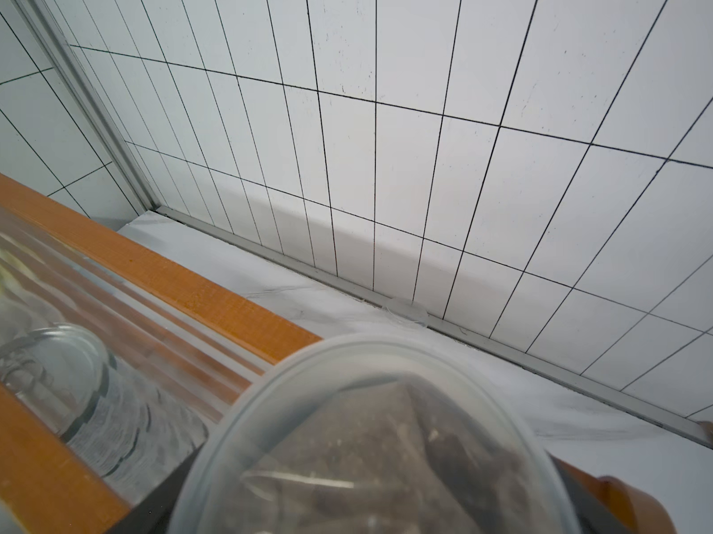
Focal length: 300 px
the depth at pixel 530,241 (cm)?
The depth is 33.4 cm.
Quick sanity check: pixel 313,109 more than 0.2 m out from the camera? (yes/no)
yes
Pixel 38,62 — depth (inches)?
It's 21.0 in away.
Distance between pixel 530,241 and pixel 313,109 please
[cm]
roughly 29.8 cm
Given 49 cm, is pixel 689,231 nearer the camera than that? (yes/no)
yes
